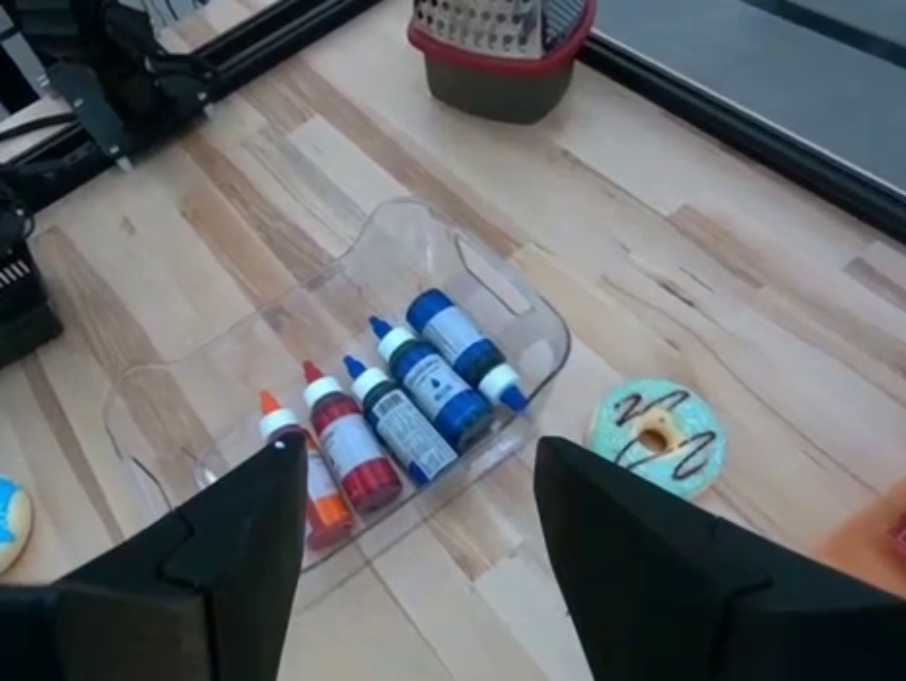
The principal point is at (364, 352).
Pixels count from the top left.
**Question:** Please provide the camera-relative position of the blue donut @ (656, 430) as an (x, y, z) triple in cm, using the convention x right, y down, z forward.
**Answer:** [18.7, 5.0, 40.4]

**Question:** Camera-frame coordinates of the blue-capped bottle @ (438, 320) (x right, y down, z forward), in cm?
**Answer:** [5.3, -2.4, 46.1]

